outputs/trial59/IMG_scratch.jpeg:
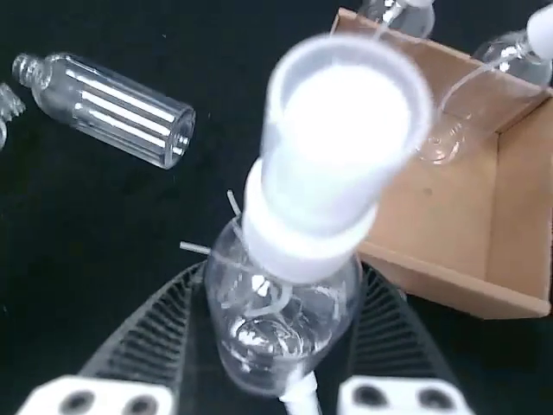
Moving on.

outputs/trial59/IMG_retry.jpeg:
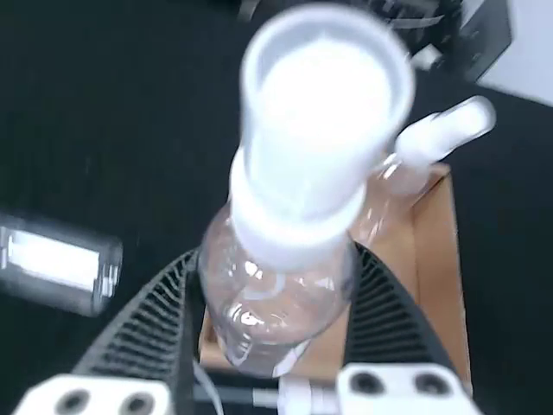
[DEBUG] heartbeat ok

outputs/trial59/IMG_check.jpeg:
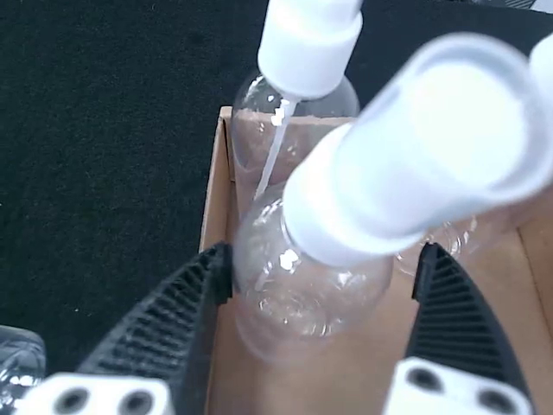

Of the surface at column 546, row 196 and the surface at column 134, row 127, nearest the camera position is the surface at column 546, row 196.
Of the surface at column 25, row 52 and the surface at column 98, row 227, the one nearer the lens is the surface at column 98, row 227.
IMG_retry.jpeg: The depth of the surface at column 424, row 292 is 282 mm.
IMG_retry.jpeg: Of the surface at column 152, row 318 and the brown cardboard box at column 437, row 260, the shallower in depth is the surface at column 152, row 318.
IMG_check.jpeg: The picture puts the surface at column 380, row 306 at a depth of 179 mm.
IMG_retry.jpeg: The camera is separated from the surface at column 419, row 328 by 91 mm.
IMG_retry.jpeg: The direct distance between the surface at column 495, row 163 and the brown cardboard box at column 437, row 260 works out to 146 mm.
